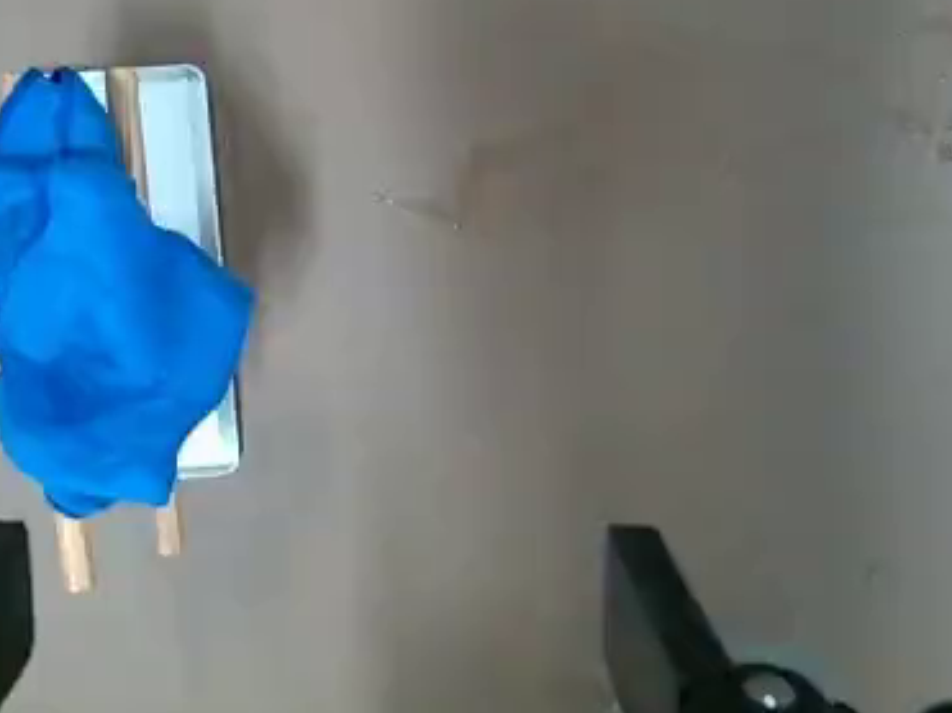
the blue rag left-right offset: left: 10.8 cm
the blue rag distance to camera: 42.1 cm
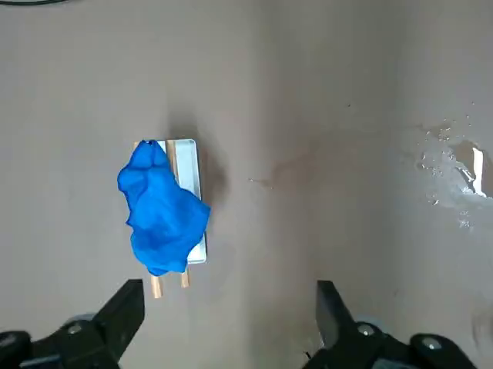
the blue rag left-right offset: left: 10.7 cm
the blue rag distance to camera: 41.6 cm
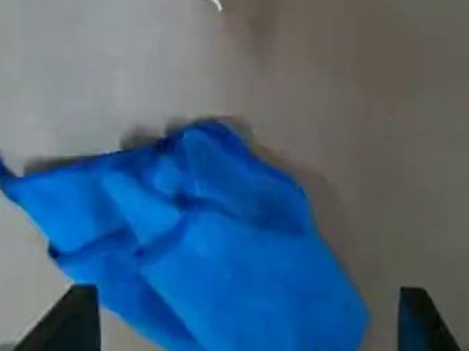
the blue rag left-right offset: left: 3.4 cm
the blue rag distance to camera: 25.0 cm
